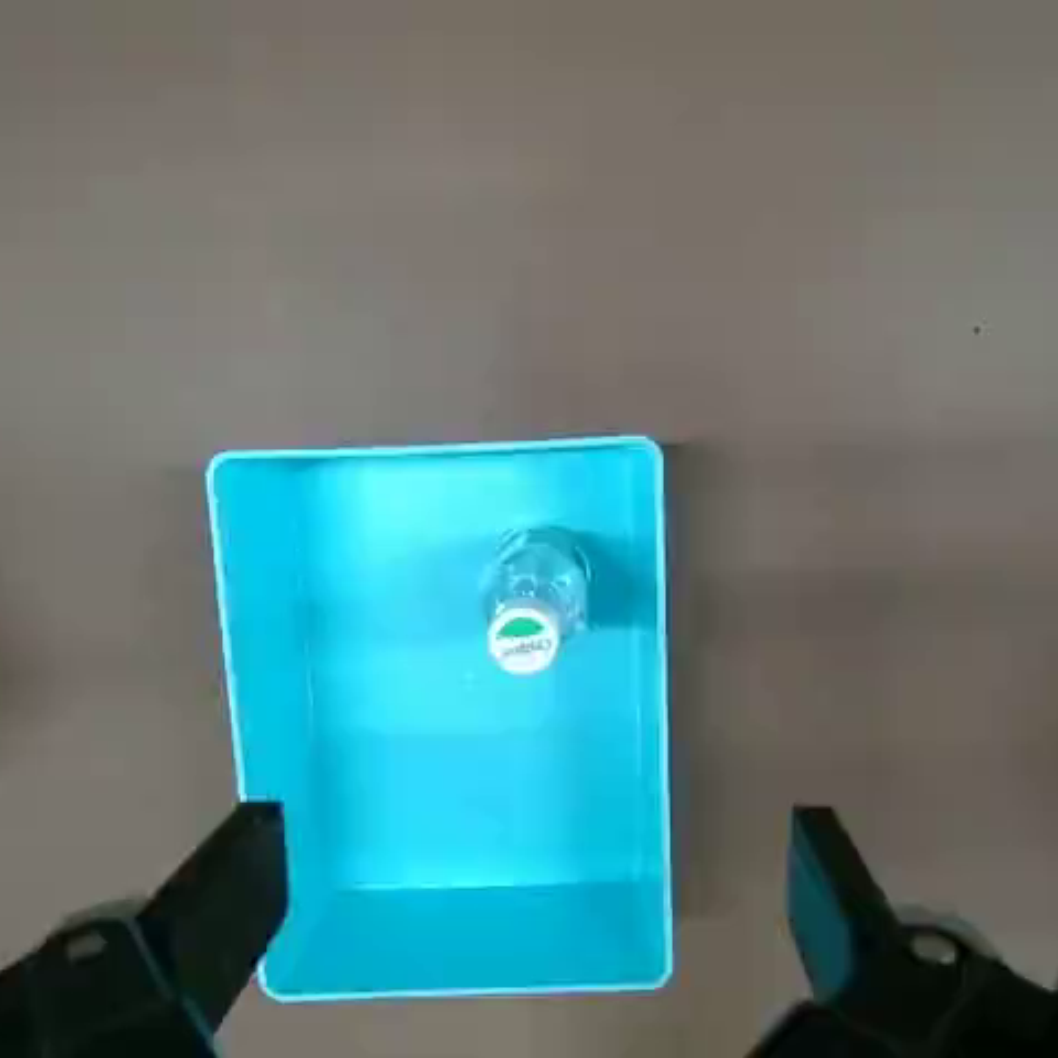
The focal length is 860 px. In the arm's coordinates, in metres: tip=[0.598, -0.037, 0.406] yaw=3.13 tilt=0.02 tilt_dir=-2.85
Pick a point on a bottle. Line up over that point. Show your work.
Bottle: pixel (536, 583)
Where the gripper would land: (571, 549)
Error right in the image ≈ -0.017 m
Error up in the image ≈ -0.006 m
Image right, in the arm's axes = (cos(yaw), sin(yaw)) = (cos(3.13), sin(3.13)) = (-1.000, 0.012)
Image up, in the arm's axes = (-sin(yaw), cos(yaw)) = (-0.012, -1.000)
Move = error right · image right + error up · image up = -0.017 · (-1.000, 0.012) + (-0.006) · (-0.012, -1.000) = (0.017, 0.006) m
Target = tip + move = (0.598, -0.037) + (0.017, 0.006) = (0.615, -0.031) m
Distance to move = √(0.017² + 0.006²) = 0.018 m
Lined up before moving (within 0.02 m)? 0.018 < 0.02, so yes
